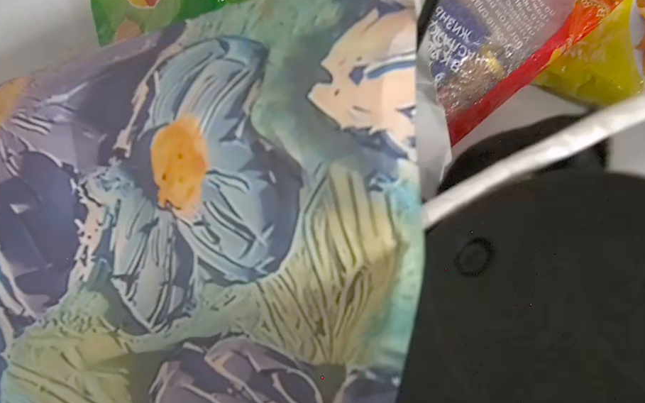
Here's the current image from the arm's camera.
Out of pixel (147, 211) and pixel (597, 83), closest to the camera is pixel (147, 211).
Pixel (414, 287) appears at a camera distance of 83 mm.
Pixel (269, 208) is at a depth of 103 mm.
The distance separating pixel (597, 83) and pixel (24, 223) is roughly 338 mm.
From where the picture was taken, pixel (54, 43) is about 331 mm away.
Pixel (24, 223) and pixel (572, 90) differ in depth, and the closer of them is pixel (24, 223).
